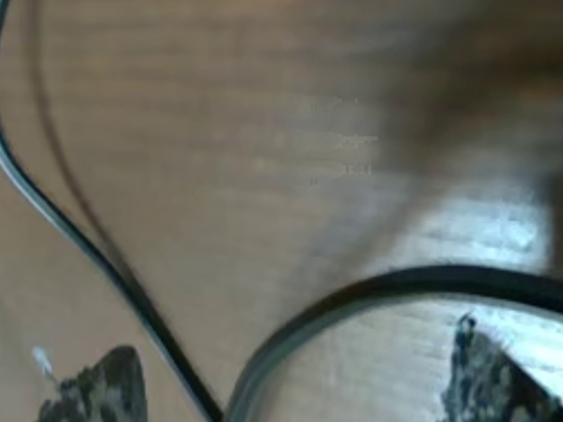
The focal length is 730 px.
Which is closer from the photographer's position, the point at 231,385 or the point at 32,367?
the point at 231,385

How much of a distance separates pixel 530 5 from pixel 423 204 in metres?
0.035

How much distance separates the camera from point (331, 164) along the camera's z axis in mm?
121

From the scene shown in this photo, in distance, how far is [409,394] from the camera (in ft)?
0.431

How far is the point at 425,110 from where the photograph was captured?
106 millimetres

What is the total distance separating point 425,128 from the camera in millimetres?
107

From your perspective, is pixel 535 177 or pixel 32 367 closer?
pixel 535 177

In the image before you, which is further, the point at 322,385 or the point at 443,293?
the point at 322,385

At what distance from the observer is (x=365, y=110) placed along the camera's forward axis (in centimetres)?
11.2

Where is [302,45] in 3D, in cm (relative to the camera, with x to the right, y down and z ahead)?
(0.3, -2.7, 11.5)

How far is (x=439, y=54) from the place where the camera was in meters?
0.101

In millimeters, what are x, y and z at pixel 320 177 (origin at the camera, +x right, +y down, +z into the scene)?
(7, -6, 124)

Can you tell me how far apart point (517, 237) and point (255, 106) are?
0.161 feet

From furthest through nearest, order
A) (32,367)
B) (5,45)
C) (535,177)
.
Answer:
1. (32,367)
2. (5,45)
3. (535,177)

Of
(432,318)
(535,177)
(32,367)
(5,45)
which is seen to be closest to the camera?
(535,177)

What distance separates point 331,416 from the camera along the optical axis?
14.7 centimetres

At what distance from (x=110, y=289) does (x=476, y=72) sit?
0.113 meters

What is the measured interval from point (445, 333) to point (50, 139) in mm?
102

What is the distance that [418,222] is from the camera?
0.115m

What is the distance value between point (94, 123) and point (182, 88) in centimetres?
3.1

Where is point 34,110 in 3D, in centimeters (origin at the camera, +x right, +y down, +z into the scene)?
(-5.8, -2.4, 16.9)

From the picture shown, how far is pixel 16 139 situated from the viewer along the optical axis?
0.588 ft

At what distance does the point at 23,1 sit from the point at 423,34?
0.315 ft
